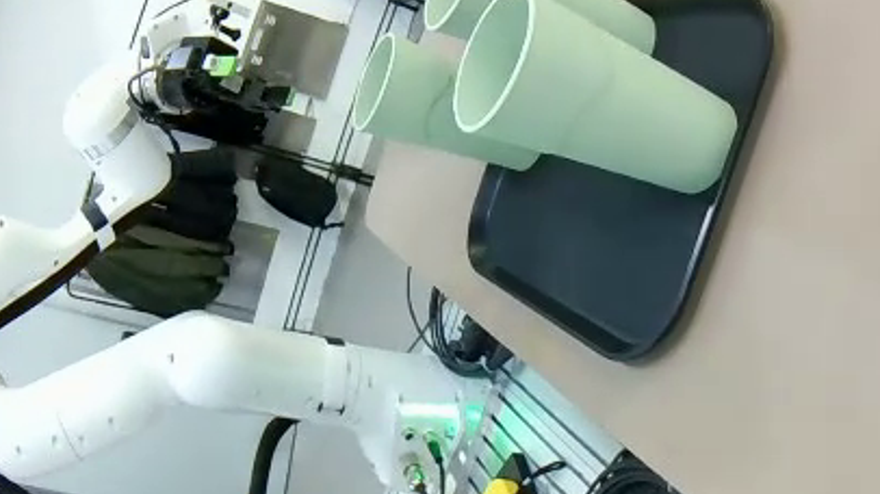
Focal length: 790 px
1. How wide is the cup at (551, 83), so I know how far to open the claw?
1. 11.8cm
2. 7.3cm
2
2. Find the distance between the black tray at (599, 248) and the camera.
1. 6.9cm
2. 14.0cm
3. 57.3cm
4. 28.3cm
3
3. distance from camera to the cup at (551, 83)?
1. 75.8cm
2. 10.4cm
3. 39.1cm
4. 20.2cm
3
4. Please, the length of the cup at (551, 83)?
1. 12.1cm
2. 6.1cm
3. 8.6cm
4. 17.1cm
4
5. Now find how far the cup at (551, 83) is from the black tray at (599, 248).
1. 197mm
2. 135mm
1
